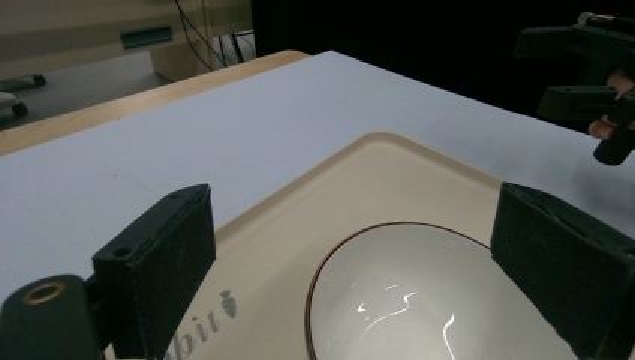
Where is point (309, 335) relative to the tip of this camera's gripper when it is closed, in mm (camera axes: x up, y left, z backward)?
(-55, 13, -17)

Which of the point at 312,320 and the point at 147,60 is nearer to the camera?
the point at 312,320

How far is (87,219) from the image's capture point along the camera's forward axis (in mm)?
253

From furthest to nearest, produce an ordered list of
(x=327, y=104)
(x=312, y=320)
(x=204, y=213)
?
(x=327, y=104) → (x=312, y=320) → (x=204, y=213)

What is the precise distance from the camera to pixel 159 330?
0.223 ft

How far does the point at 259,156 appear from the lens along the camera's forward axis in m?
0.335

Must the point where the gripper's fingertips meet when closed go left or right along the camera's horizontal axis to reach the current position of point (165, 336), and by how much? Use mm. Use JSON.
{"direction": "left", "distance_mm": 43}

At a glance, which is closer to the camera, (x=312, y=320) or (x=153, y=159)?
(x=312, y=320)

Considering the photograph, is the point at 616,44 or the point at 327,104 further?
the point at 327,104

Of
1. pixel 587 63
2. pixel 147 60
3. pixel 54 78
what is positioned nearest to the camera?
pixel 587 63

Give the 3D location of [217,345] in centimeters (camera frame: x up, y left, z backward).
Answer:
(-9.5, 5.7, -18.6)

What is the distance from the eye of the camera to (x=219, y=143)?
348mm

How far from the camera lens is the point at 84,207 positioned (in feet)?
0.858

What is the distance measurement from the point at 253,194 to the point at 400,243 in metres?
0.150

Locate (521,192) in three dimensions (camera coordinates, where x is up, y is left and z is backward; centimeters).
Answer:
(-0.3, -5.4, -8.6)

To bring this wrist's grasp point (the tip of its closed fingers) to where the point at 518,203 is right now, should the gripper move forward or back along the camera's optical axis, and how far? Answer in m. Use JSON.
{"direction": "back", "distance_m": 0.029}

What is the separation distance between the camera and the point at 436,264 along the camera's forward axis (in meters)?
0.185

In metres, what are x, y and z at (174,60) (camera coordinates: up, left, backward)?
(0.603, 0.723, -1.632)

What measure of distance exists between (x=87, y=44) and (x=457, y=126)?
129.7 centimetres

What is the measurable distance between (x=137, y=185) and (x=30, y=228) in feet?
0.256

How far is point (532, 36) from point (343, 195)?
0.220 meters

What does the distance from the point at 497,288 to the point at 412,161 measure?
191mm

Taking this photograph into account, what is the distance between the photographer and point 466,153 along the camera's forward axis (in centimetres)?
37.1

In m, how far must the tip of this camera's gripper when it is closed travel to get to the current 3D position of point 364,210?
0.173

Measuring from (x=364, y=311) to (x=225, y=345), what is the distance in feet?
0.271

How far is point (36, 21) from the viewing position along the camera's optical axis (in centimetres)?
100.9

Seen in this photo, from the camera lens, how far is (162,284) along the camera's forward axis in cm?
6.8
